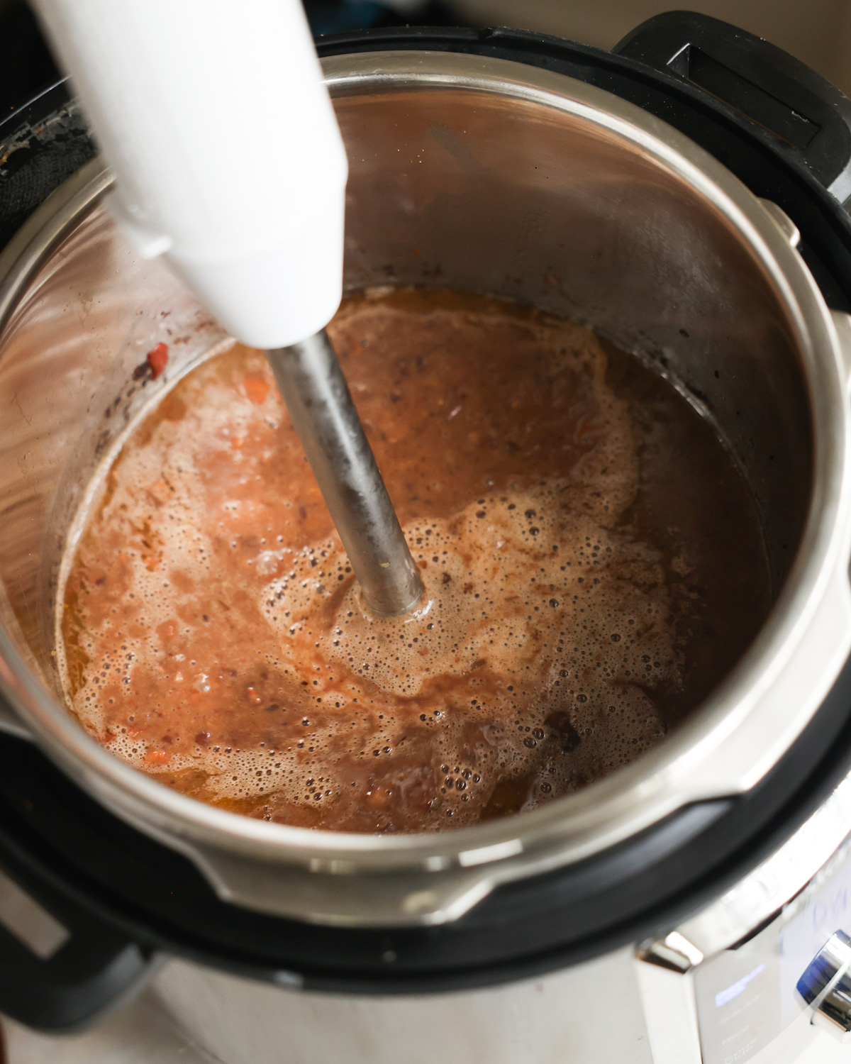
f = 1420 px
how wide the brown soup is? Approximately 24.3 centimeters
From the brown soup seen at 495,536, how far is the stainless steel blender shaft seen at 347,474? Approximately 10.4 centimeters
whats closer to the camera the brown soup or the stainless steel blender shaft The stainless steel blender shaft
